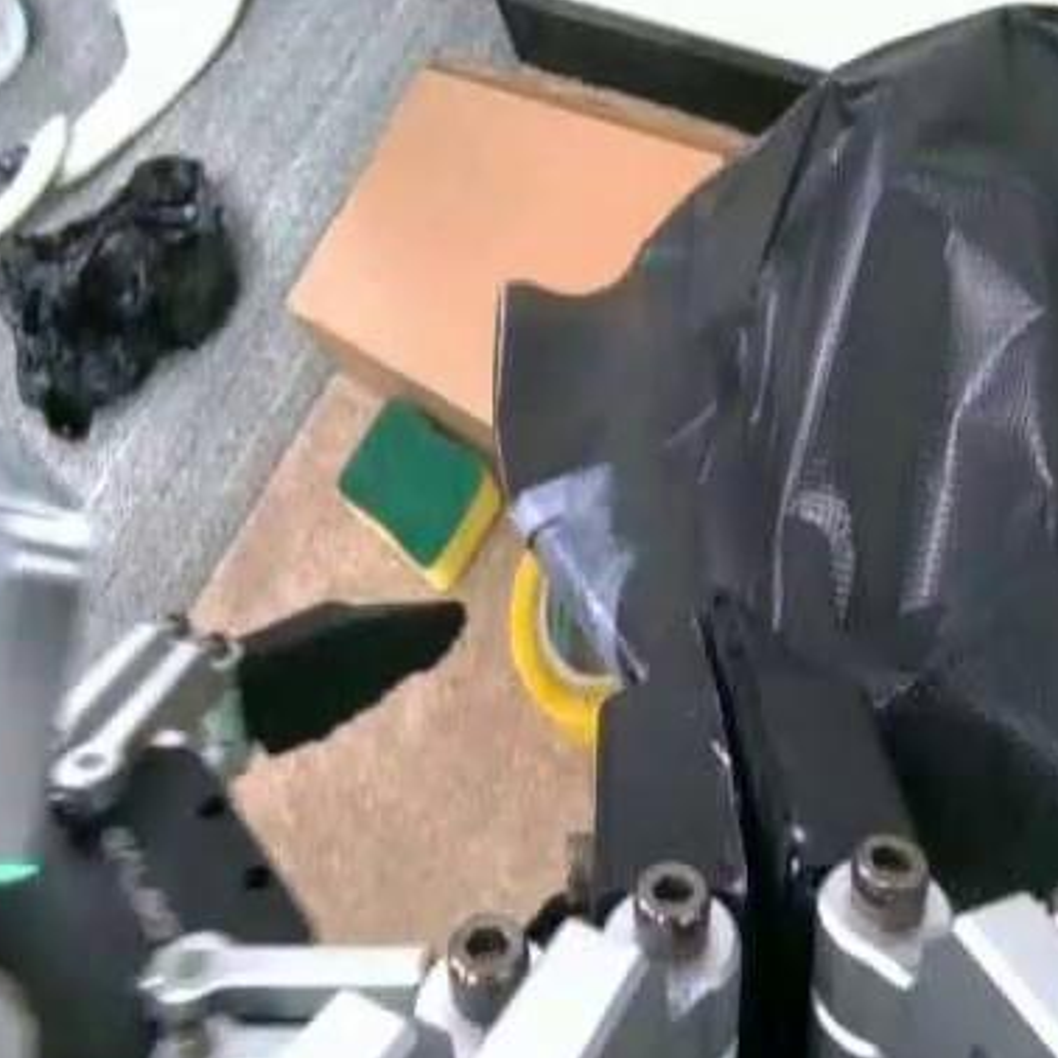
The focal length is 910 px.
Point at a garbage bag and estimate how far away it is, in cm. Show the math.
Position in the image: (132, 284)
Edge pixels: (18, 352), (228, 233)
Span in pixels = √((228 - 18)² + (352 - 233)²) = 241 px
True span ≈ 20.9 cm
Depth = focal length · true span / span in pixels = 910 · 20.9 / 241 = 78.9 cm
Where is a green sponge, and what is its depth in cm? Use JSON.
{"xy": [424, 488], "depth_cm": 60.8}
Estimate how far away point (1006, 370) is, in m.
0.134
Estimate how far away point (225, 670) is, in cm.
21.3
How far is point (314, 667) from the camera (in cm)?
23.2
